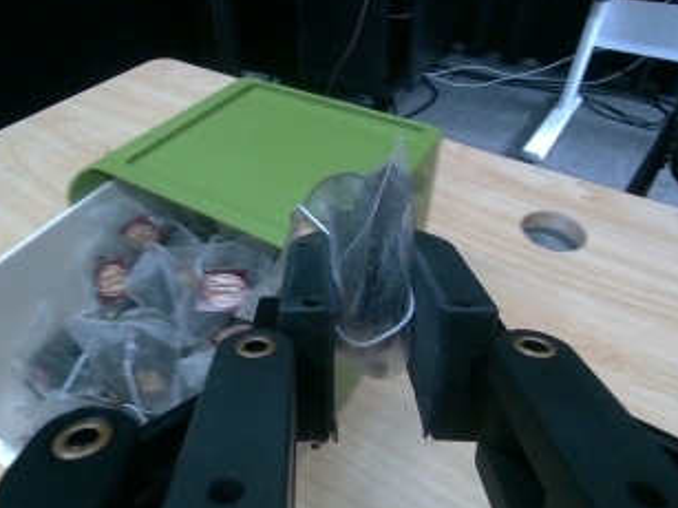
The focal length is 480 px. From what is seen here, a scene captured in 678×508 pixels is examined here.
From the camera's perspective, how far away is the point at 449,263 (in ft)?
0.294

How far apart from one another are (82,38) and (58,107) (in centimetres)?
68.2

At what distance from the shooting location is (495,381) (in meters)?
0.070

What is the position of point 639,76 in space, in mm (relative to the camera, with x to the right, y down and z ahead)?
(1079, -640, 1756)

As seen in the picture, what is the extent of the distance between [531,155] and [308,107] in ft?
4.587

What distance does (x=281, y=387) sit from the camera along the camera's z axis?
62 mm

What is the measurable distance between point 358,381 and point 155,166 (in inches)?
6.63

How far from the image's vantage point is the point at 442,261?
90mm

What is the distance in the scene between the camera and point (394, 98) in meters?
1.843

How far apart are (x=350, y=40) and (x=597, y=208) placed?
4.092 ft

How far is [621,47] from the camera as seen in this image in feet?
5.070

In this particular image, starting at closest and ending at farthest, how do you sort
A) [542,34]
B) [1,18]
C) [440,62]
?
1. [1,18]
2. [542,34]
3. [440,62]

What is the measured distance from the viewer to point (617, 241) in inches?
15.08

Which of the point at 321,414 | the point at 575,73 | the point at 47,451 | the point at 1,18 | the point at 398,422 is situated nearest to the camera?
the point at 47,451

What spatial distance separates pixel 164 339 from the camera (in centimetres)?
19.2

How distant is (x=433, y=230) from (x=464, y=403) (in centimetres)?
32.1

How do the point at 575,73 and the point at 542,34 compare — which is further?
the point at 542,34

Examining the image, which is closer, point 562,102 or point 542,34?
point 562,102

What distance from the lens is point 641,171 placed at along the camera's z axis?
88.3cm

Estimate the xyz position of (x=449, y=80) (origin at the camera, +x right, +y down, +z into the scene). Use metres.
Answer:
(0.446, -0.704, 1.961)

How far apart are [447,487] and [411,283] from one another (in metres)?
0.198

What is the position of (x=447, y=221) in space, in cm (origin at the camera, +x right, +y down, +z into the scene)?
(8.9, -2.6, 40.1)

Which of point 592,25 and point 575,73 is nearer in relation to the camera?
point 592,25
